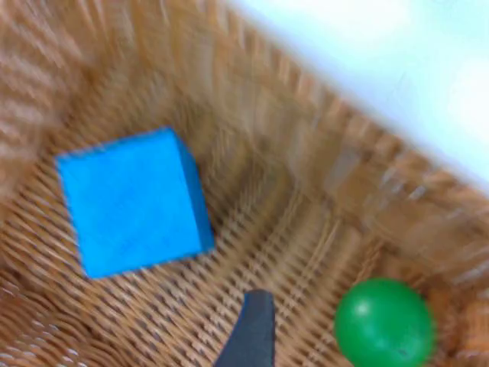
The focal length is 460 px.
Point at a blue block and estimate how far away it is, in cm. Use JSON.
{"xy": [134, 198], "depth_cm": 18.3}
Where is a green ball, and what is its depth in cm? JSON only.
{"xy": [384, 323], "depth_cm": 20.4}
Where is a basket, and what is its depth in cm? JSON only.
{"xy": [323, 204], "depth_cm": 23.3}
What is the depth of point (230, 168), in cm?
23.6
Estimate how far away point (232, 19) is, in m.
0.174
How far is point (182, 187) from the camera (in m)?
0.183
